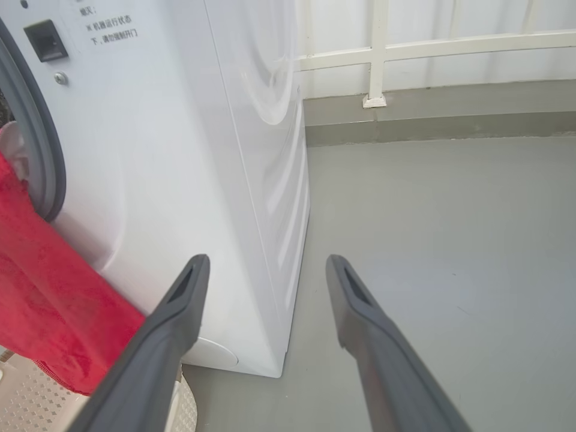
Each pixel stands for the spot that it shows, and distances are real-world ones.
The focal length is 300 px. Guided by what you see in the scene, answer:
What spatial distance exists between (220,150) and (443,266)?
48.6cm

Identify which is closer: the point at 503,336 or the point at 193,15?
the point at 193,15

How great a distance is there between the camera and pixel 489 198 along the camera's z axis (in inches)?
25.99

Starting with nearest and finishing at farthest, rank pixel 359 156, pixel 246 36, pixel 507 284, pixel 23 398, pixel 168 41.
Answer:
pixel 168 41, pixel 246 36, pixel 23 398, pixel 507 284, pixel 359 156

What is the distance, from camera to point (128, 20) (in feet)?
0.437

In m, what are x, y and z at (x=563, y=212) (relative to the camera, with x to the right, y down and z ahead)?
(0.535, -0.007, 0.606)

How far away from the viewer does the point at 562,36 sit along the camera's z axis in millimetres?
774

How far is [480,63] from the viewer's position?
914 mm

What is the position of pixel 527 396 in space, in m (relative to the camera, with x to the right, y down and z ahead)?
(0.293, 0.221, 0.372)

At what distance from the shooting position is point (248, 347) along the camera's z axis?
1.122 ft

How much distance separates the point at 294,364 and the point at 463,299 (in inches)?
11.25

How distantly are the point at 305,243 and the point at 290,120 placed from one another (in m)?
0.279

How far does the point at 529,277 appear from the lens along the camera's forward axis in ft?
1.654

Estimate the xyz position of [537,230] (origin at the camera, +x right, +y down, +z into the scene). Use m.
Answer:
(0.464, 0.028, 0.579)

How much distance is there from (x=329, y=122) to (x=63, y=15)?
791mm

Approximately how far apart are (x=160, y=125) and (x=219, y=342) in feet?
0.900

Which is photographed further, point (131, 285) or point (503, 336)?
point (503, 336)

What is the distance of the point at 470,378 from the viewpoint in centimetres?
39.5

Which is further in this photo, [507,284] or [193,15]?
[507,284]

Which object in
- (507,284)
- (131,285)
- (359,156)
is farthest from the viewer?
(359,156)

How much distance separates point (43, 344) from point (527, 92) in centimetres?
122.2

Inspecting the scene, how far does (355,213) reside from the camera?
669 mm

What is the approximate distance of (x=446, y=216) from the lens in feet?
2.087
